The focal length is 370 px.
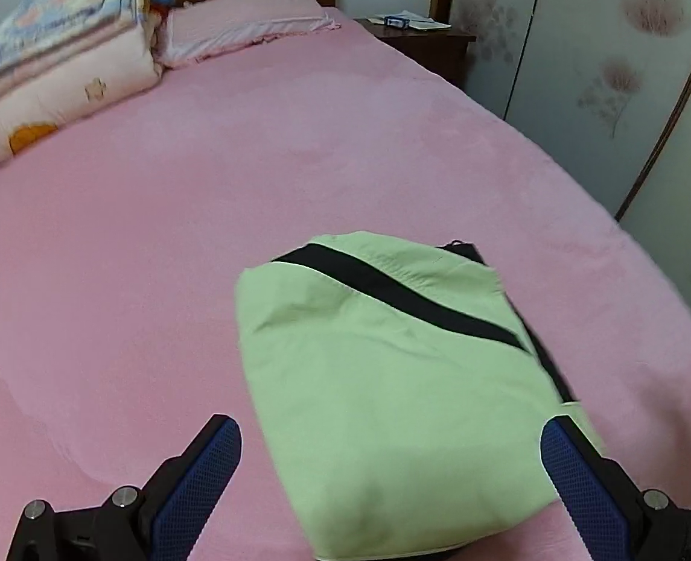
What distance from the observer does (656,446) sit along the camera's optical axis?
26.3 cm

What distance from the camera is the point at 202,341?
37.7 centimetres

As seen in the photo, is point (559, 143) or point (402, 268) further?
point (559, 143)

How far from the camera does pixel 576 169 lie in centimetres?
117.6

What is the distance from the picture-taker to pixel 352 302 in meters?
0.340

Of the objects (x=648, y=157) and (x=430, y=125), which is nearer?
(x=430, y=125)

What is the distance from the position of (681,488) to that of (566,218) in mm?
419

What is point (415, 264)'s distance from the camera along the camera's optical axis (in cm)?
35.1

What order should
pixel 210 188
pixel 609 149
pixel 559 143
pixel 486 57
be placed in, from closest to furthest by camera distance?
pixel 210 188
pixel 609 149
pixel 559 143
pixel 486 57

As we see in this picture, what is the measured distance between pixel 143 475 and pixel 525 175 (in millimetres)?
678

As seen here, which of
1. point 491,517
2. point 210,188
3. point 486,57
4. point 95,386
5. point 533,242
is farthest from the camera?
point 486,57

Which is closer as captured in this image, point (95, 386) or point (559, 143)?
point (95, 386)

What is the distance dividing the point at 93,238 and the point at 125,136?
1.156 ft

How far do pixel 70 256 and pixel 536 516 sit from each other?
2.279 feet

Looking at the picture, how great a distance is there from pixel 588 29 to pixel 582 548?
4.733 ft

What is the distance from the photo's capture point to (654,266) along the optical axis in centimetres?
43.4

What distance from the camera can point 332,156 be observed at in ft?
1.928

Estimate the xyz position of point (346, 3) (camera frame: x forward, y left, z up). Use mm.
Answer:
(1393, 38, 1311)

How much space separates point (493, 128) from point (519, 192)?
21.8 centimetres

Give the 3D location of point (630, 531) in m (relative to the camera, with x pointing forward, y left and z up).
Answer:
(0.045, -0.057, -0.050)

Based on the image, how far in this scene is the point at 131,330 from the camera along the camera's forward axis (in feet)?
1.272

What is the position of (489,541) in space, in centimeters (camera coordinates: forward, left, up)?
(23.8, -11.7, -21.9)

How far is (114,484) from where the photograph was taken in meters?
0.275
